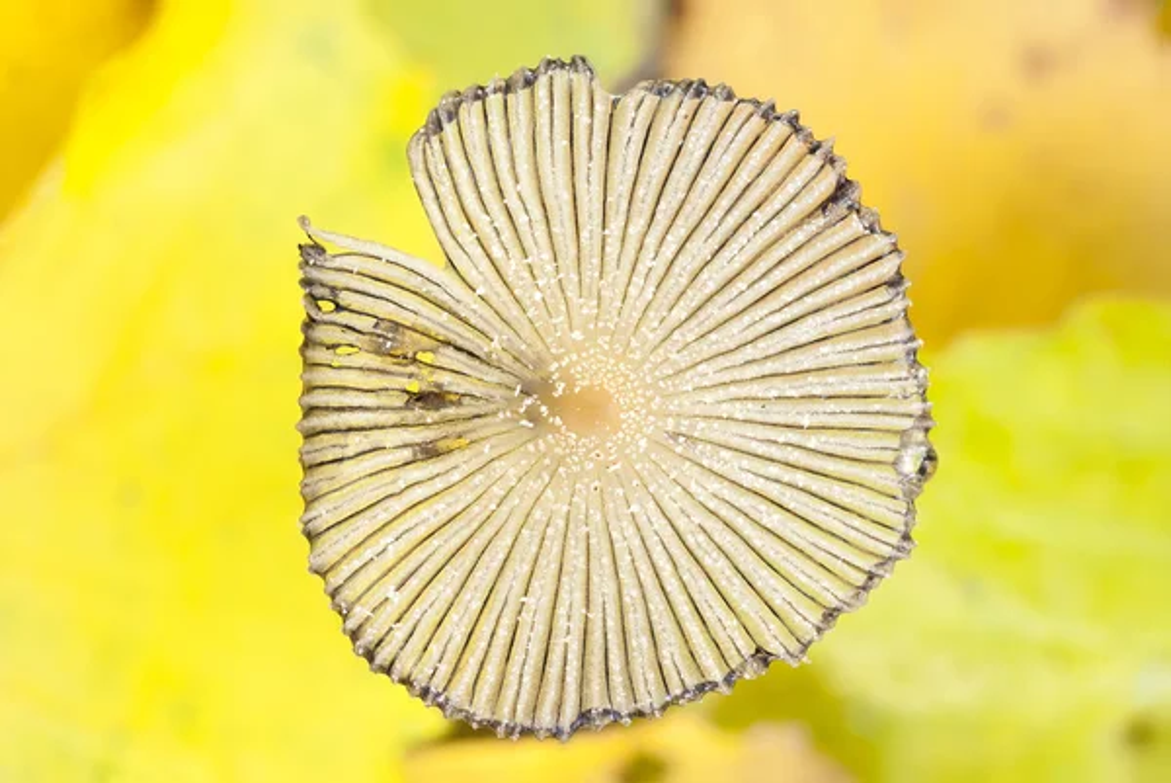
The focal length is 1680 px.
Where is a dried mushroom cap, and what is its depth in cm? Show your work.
Location: (605, 405)
Endpoints: (436, 703), (775, 112)
Span in the image = sqrt((775 - 436)**2 + (703 - 112)**2) = 681 px
Actual span ~ 2.2 cm
Depth = focal length * actual span / span in the image = 1680 * 2.2 / 681 = 5.4 cm
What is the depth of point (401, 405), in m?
0.053
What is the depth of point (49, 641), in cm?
7.1
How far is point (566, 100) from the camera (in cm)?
5.3
